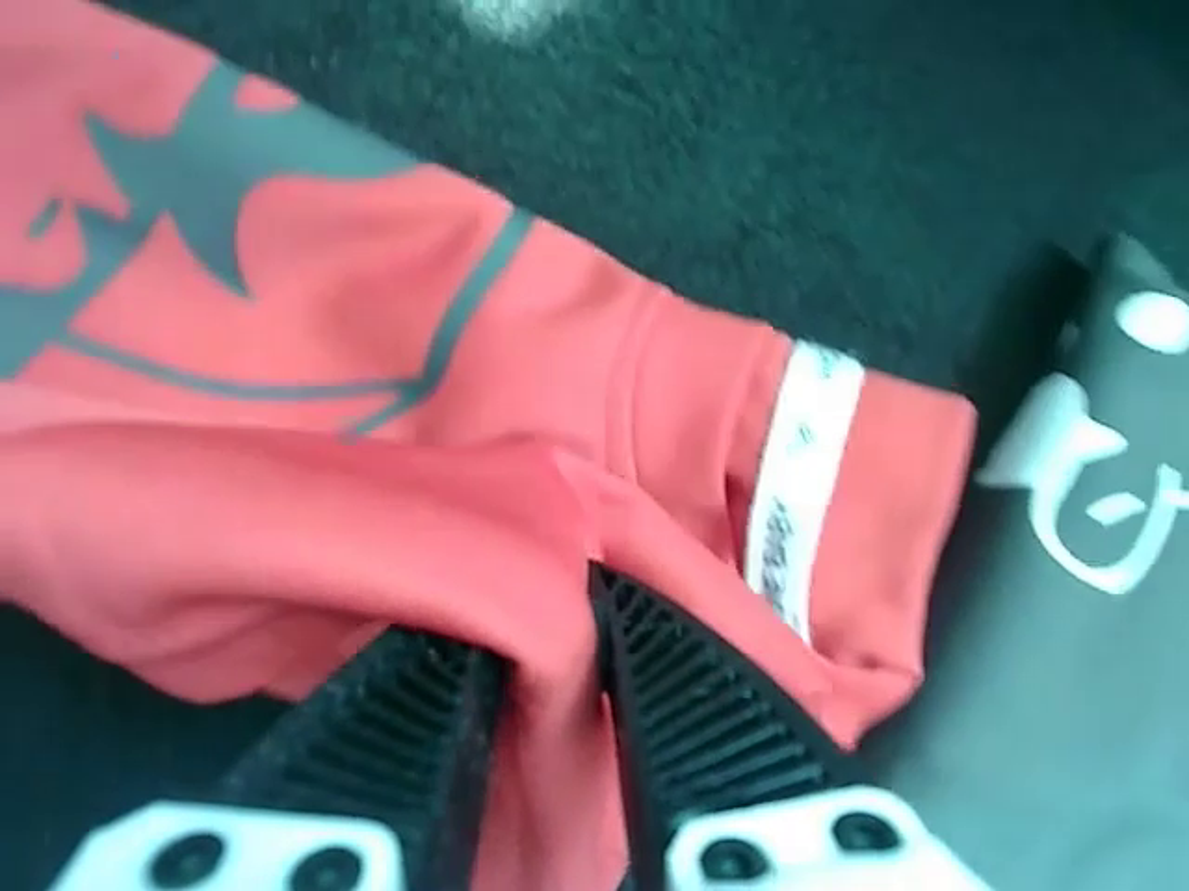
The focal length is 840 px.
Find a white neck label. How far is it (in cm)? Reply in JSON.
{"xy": [801, 476], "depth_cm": 14.1}
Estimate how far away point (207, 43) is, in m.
0.133
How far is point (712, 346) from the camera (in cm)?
14.1
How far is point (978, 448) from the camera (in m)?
0.165
